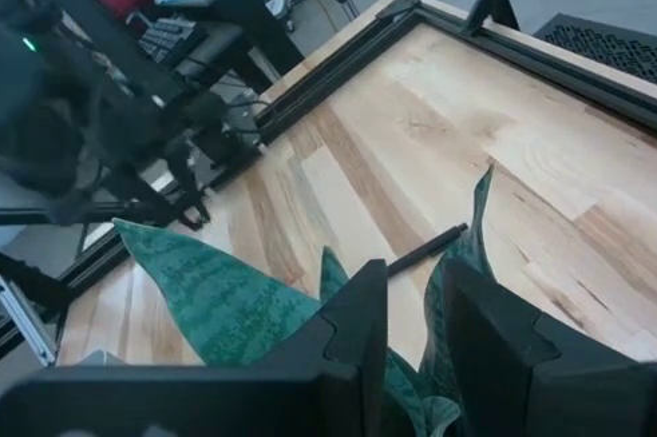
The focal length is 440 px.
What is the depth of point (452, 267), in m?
0.103
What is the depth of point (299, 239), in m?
0.502
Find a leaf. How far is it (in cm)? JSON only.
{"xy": [238, 310], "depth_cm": 16.7}
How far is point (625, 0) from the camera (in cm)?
178.5
